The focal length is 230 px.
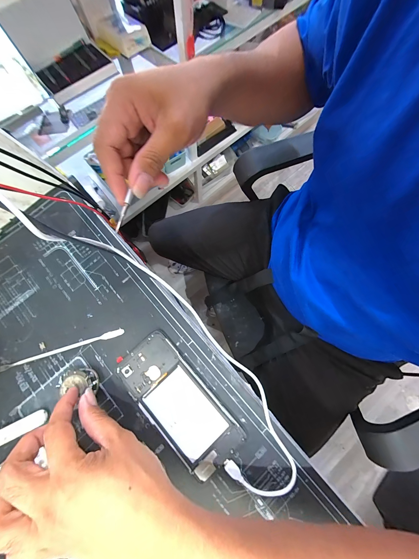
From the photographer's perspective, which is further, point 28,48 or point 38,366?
point 28,48

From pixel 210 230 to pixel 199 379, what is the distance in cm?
33.5

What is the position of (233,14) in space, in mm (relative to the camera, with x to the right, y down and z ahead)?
(70, -777, 639)

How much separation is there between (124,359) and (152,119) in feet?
0.833

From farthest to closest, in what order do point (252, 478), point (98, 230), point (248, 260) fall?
point (248, 260), point (98, 230), point (252, 478)

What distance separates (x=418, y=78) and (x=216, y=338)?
0.962 meters

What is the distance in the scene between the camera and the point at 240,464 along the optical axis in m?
0.258

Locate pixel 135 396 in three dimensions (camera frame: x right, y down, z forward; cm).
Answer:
(-8.6, 13.5, 26.4)

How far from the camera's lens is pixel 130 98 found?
17.2cm

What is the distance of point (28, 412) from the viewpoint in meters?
0.262

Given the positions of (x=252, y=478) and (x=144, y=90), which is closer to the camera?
(x=144, y=90)

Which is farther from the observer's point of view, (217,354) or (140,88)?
(217,354)

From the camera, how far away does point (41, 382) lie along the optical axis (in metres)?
0.271

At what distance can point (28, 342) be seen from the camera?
278 mm

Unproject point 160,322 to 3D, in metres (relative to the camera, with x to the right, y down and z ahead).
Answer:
(-0.063, 0.054, 0.288)

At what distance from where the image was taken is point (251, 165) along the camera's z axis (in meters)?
0.467

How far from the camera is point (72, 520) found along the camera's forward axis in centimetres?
16.4

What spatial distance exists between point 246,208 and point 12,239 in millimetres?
431

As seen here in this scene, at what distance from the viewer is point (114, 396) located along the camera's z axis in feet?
0.888

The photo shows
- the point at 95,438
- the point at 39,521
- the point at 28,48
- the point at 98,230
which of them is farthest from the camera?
the point at 28,48

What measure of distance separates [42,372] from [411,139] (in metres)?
0.424

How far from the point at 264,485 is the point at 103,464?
17.9cm

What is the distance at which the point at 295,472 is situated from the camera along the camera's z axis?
0.254m
